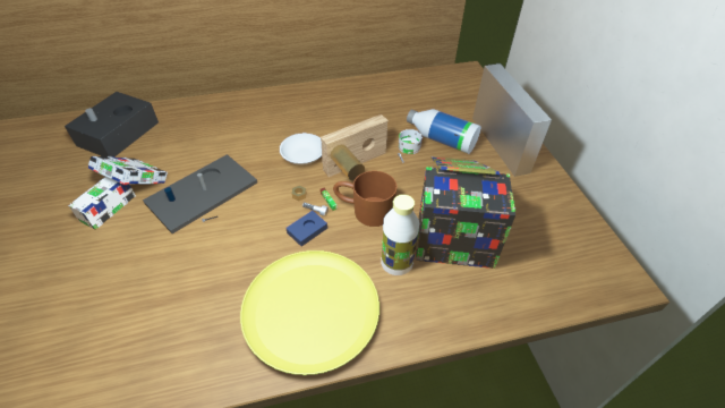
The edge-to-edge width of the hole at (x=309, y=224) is 2.1 cm.
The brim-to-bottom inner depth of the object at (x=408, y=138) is 2.2 cm.
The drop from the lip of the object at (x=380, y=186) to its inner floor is 6.7 cm.
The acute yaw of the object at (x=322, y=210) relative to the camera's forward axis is 69°.
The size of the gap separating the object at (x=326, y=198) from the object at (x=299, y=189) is 2.8 cm.
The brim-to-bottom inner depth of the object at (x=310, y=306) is 1.4 cm.
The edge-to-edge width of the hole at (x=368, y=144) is 3.1 cm.
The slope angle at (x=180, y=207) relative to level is 0°.
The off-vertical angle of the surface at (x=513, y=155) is 0°.
